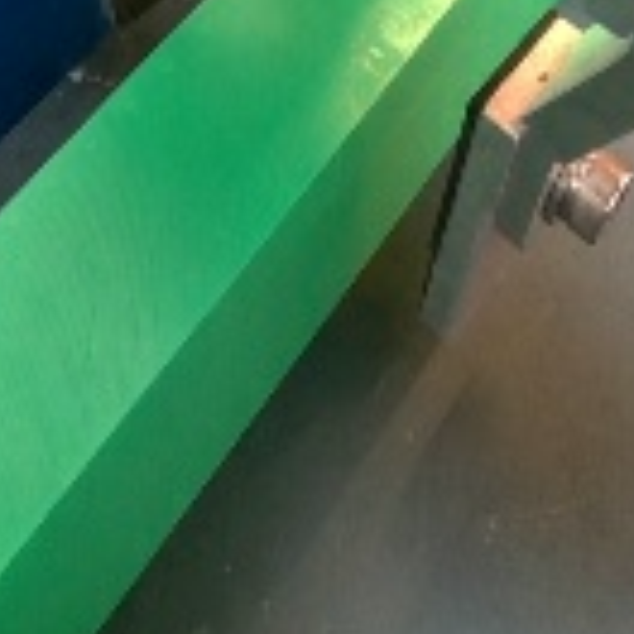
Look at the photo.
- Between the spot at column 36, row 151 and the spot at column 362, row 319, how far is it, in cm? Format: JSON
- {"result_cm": 8.4}
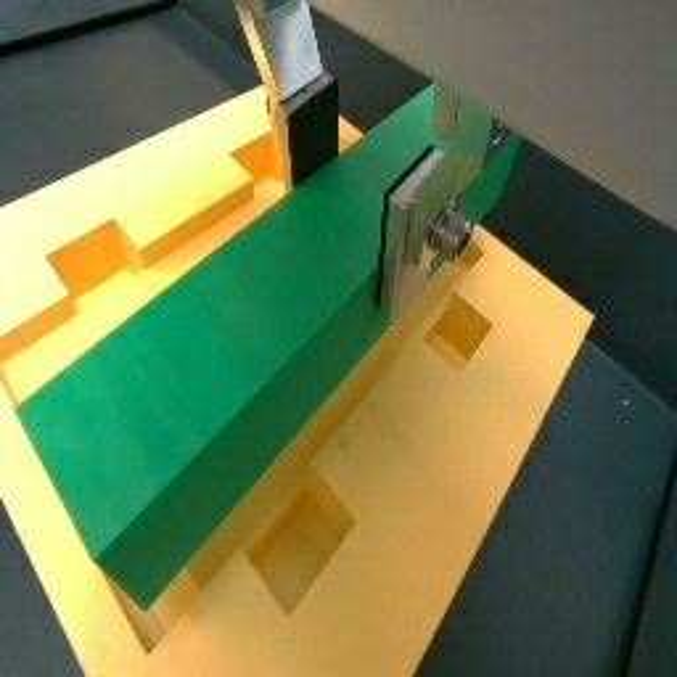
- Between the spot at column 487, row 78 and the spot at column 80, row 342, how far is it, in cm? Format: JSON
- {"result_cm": 17.5}
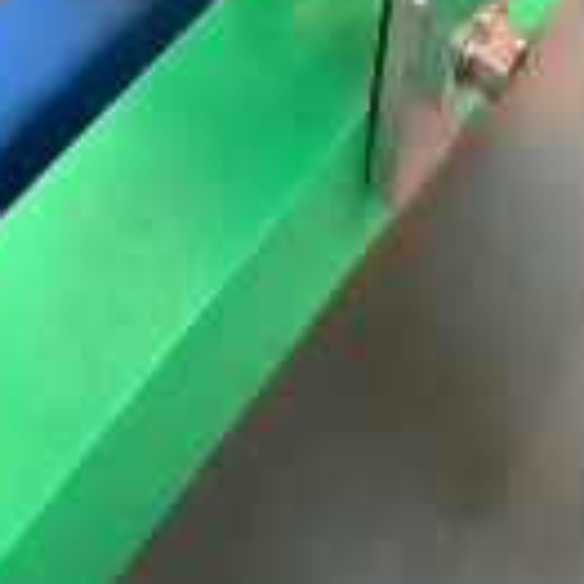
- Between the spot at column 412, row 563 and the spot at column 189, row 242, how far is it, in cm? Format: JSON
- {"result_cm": 8.1}
